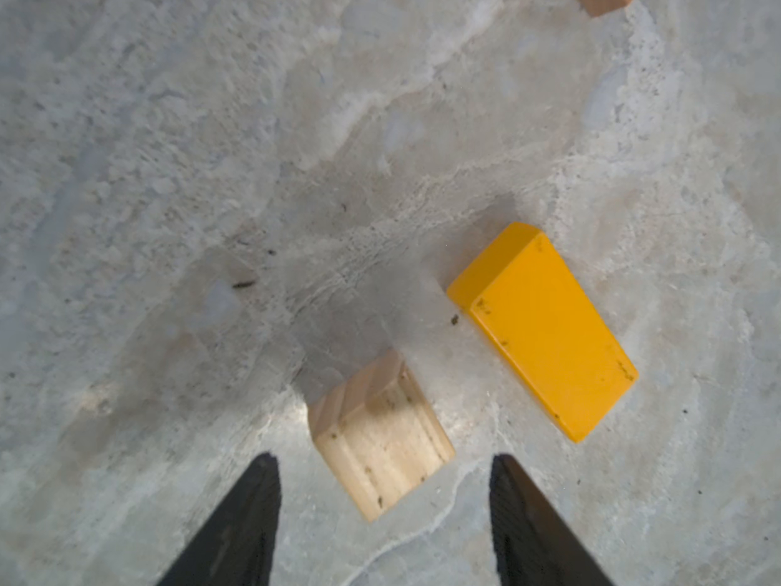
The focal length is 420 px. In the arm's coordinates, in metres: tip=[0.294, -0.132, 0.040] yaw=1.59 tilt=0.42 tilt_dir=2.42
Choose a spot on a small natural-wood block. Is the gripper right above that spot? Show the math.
Small natural-wood block: pixel (380, 434)
Where the gripper would land: (374, 438)
Offset right in the image ≈ 0.002 m
Offset up in the image ≈ 0.001 m
Image right, in the arm's axes = (cos(yaw), sin(yaw)) = (cos(1.59), sin(1.59)) = (-0.019, 1.000)
Image up, in the arm's axes = (-sin(yaw), cos(yaw)) = (-1.000, -0.019)
Move = offset right · image right + offset up · image up = 0.002 · (-0.019, 1.000) + 0.001 · (-1.000, -0.019) = (-0.001, 0.002) m
Goal = tip + move = (0.294, -0.132) + (-0.001, 0.002) = (0.293, -0.130) m
Distance to move = √((-0.001)² + 0.002²) = 0.002 m
Lined up (within 0.02 m)? 0.002 < 0.02, so yes
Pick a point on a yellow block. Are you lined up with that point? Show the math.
Yellow block: pixel (541, 329)
Where the gripper would land: (374, 438)
Offset right in the image ≈ 0.047 m
Offset up in the image ≈ 0.022 m
Image right, in the arm's axes = (cos(yaw), sin(yaw)) = (cos(1.59), sin(1.59)) = (-0.019, 1.000)
Image up, in the arm's axes = (-sin(yaw), cos(yaw)) = (-1.000, -0.019)
Move = offset right · image right + offset up · image up = 0.047 · (-0.019, 1.000) + 0.022 · (-1.000, -0.019) = (-0.023, 0.047) m
Goal = tip + move = (0.294, -0.132) + (-0.023, 0.047) = (0.271, -0.085) m
Distance to move = √((-0.023)² + 0.047²) = 0.052 m
Lined up (within 0.02 m)? 0.052 ≥ 0.02, so no
